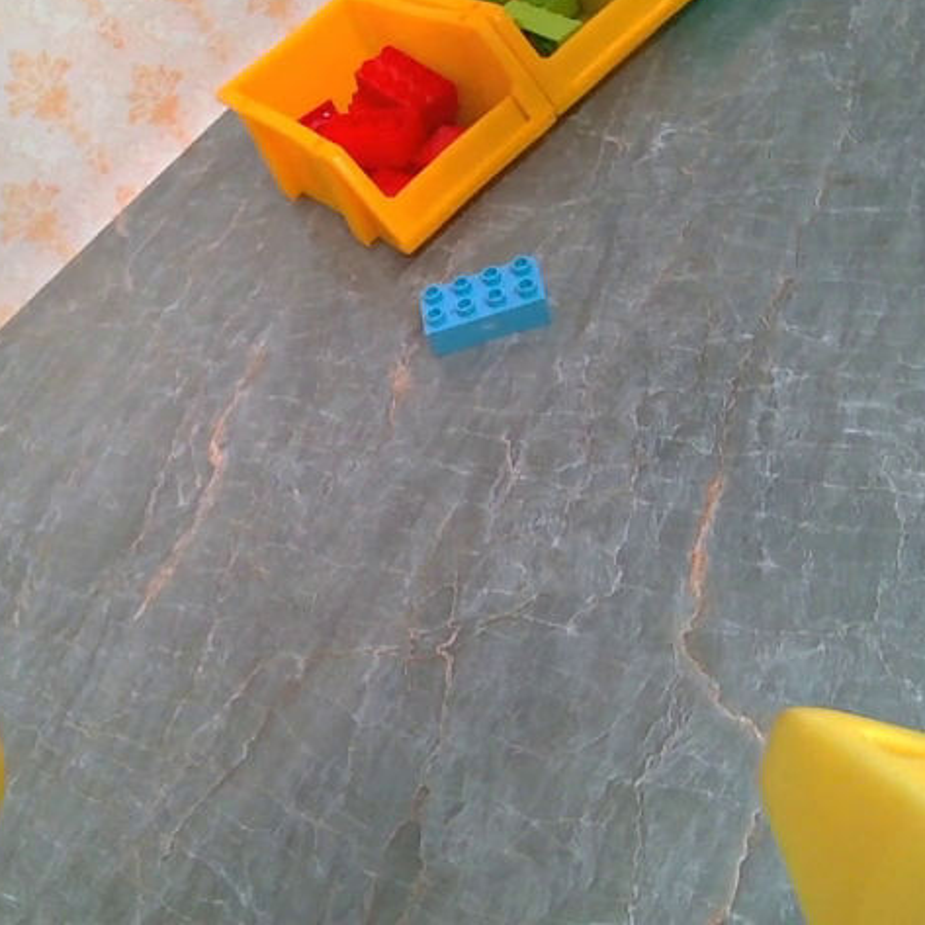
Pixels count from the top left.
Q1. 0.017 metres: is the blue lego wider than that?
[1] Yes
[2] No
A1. 1

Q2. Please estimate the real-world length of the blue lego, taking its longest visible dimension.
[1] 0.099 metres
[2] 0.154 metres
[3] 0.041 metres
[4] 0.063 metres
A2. 4

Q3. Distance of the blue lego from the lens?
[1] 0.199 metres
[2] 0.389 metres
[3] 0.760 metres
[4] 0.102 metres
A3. 2

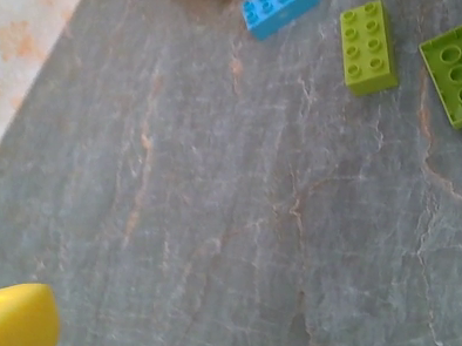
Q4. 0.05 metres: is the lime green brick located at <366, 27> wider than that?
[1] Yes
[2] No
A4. 2

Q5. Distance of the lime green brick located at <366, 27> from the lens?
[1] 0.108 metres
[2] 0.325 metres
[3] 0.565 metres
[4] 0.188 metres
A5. 2

